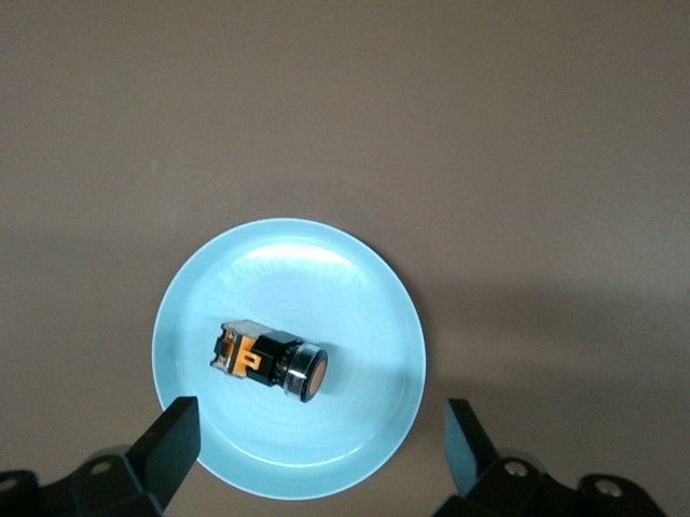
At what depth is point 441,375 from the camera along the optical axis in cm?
27.7

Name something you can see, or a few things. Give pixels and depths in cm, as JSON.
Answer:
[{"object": "orange switch", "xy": [268, 362], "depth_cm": 25.3}, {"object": "pale blue plate", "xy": [361, 281], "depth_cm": 27.5}]

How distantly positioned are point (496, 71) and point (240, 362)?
0.250 m

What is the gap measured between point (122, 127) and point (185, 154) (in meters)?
0.056

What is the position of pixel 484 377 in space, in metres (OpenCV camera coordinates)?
(0.089, 0.075, 0.273)

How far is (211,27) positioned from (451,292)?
0.838 feet

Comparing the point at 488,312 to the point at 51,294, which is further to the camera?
the point at 51,294

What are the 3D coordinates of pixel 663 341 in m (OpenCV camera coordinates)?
(0.196, 0.049, 0.257)

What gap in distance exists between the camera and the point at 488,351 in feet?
0.893

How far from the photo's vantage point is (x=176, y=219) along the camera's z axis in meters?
0.305

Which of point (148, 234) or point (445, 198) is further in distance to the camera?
point (148, 234)

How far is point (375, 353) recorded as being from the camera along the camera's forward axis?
27.4 centimetres

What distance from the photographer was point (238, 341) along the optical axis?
260 millimetres

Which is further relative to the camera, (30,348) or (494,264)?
(30,348)

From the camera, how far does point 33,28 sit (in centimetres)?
32.3

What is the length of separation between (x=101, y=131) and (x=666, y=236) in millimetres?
398

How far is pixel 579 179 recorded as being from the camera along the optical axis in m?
0.265

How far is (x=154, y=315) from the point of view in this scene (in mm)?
307
